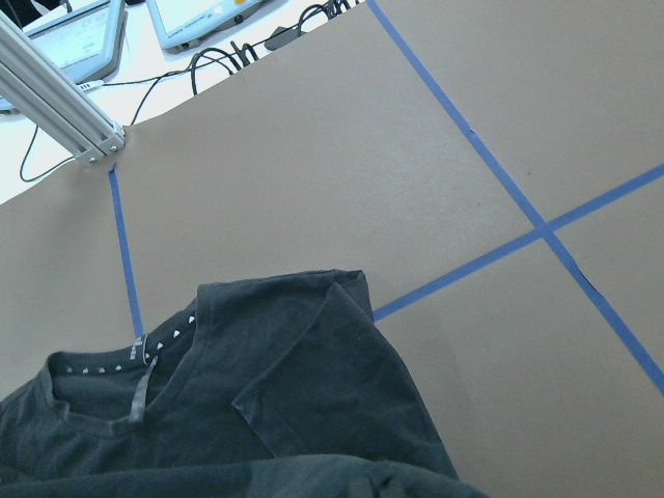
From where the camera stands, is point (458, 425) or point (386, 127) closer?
point (458, 425)
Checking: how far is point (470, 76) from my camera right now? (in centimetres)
52.2 cm
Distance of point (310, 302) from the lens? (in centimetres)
44.4 cm
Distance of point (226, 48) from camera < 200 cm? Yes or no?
yes
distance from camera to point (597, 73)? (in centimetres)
47.4 cm
